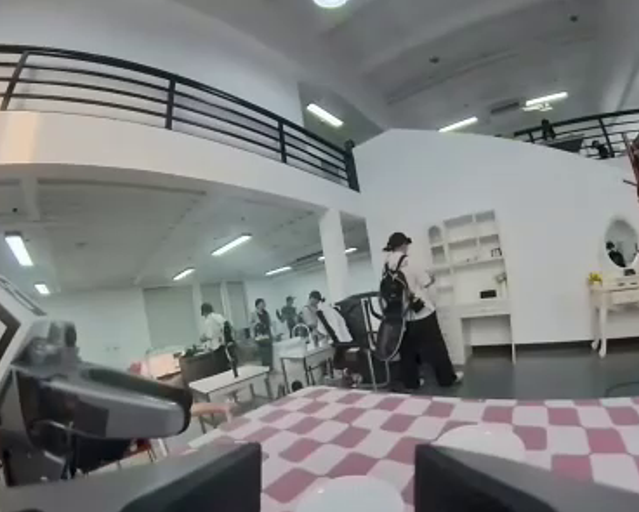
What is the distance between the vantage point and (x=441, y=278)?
11.392 ft

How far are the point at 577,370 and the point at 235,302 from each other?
6.628 meters

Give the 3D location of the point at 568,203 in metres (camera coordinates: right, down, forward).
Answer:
(3.078, -0.839, 2.583)

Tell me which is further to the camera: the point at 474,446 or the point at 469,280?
the point at 469,280

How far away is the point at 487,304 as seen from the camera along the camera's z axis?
281.6 centimetres

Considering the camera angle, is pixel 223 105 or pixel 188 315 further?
pixel 188 315

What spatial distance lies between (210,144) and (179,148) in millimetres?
359

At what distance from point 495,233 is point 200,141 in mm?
3606

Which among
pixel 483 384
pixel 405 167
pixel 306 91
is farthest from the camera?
pixel 306 91

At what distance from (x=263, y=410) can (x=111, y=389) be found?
65.8cm

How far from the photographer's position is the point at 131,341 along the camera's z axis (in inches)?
208.78

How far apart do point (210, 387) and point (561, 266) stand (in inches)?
163.61

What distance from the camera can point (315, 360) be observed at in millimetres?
2959

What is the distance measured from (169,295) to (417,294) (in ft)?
19.756

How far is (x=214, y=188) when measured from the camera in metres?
2.769

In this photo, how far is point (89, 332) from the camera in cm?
469.3

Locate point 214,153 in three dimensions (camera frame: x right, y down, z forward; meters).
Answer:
(-1.089, -1.101, 2.701)

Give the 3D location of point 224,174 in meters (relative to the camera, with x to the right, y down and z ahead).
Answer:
(-0.986, -0.880, 2.746)

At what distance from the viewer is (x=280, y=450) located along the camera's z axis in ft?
1.468

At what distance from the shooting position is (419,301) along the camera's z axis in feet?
7.935

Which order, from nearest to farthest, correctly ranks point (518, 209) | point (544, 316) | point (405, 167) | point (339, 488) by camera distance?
1. point (339, 488)
2. point (544, 316)
3. point (518, 209)
4. point (405, 167)

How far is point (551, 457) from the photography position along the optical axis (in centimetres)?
24.0
